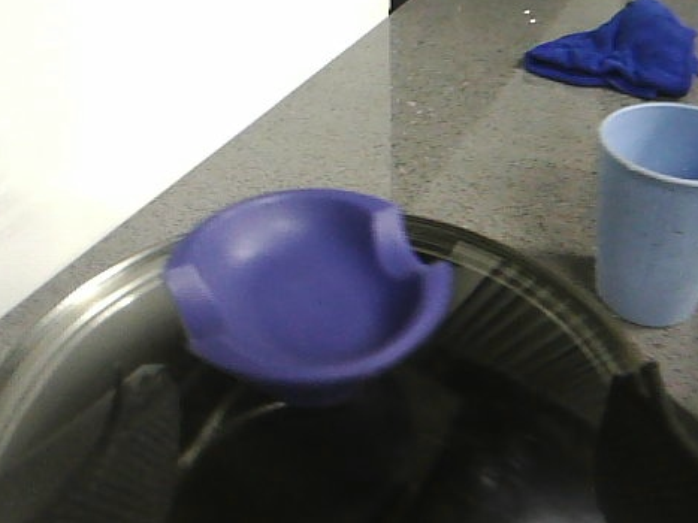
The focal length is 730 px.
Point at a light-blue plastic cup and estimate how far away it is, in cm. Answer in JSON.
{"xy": [670, 223], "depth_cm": 36.8}
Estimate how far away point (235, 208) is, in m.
0.179
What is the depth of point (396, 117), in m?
0.605
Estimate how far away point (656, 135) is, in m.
0.418
